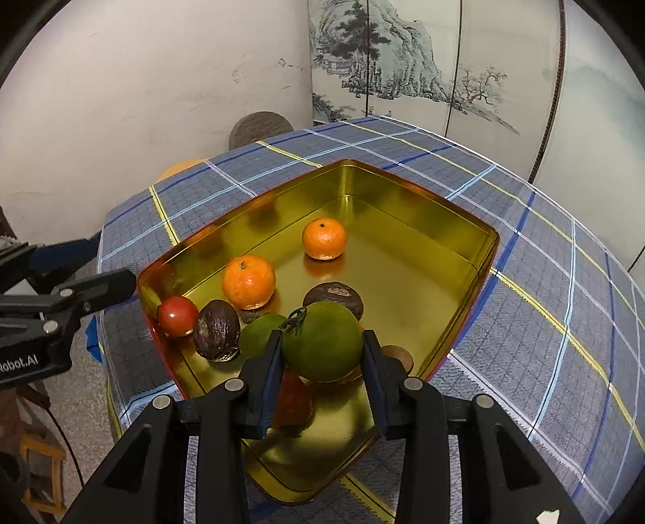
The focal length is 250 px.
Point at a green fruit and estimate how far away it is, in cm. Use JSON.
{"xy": [323, 339], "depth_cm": 9.6}
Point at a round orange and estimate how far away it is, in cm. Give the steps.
Position in the image: (249, 277)
Opposite edges: (248, 254), (248, 309)
Size in pixels = 309 - 254 = 55 px
Real size ≈ 3.9 cm
Distance from the camera = focal length * real size / size in pixels = 250 * 3.9 / 55 = 17.7 cm
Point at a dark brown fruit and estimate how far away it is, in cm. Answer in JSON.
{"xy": [216, 333], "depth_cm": 14.0}
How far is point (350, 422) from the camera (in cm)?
12.8
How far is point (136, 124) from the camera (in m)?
0.91
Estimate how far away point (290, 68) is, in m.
1.23
